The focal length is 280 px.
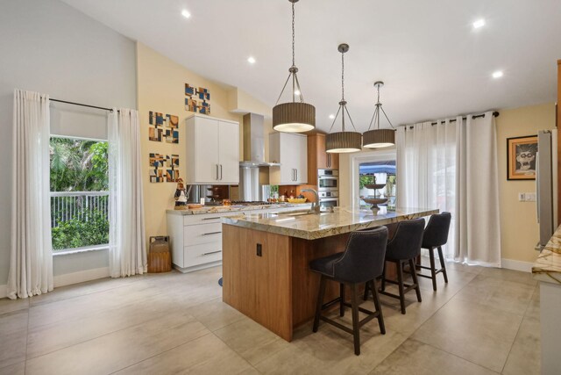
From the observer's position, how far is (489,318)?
2.56 metres

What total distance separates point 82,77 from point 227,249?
3144 mm

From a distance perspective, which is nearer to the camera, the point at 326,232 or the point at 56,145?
the point at 326,232

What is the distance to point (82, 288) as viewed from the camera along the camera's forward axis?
3.47m

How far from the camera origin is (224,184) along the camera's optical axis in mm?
5141

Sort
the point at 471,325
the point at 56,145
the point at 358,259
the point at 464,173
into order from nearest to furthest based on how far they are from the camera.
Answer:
1. the point at 358,259
2. the point at 471,325
3. the point at 56,145
4. the point at 464,173

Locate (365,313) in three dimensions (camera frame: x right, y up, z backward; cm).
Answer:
(78, -116, -253)

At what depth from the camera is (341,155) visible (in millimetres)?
6469

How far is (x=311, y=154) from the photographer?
6.18 m

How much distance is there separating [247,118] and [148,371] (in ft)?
14.2

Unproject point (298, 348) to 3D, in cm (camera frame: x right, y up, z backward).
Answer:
(14, -123, -211)

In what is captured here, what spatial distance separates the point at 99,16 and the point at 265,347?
4.59 meters

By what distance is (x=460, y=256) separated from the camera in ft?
14.6

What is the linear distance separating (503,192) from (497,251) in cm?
89

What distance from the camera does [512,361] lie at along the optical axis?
76.5 inches

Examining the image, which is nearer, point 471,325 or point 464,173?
point 471,325

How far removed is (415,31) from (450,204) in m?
2.90

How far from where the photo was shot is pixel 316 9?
2918mm

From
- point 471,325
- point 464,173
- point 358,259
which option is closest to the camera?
point 358,259

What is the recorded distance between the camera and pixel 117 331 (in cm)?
239

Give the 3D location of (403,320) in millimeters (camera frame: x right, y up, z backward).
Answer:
(1126, -1219, -2523)

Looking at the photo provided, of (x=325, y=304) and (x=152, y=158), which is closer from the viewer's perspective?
(x=325, y=304)

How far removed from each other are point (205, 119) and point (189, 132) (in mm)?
332
